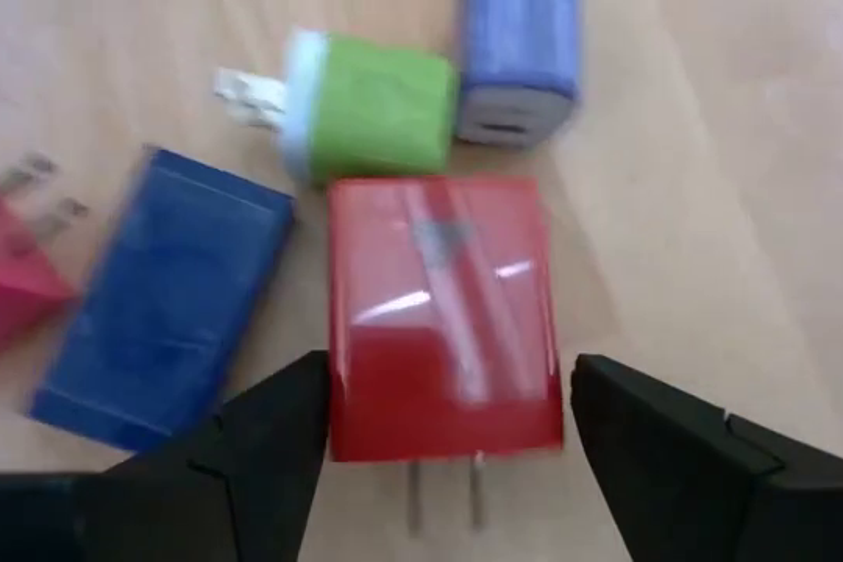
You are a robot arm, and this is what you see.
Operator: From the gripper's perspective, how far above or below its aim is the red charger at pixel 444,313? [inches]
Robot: Up by 0.7 inches
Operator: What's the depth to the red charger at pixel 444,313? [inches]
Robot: 3.7 inches
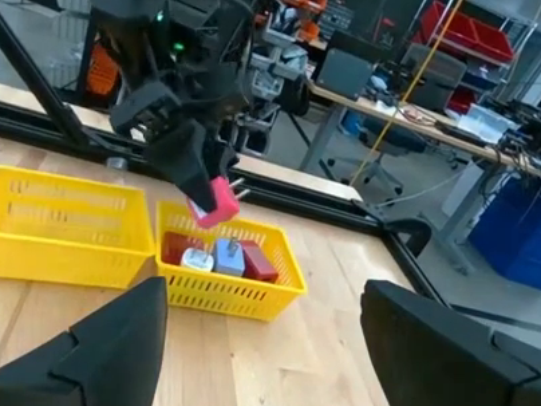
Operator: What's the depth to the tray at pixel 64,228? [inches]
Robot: 18.1 inches
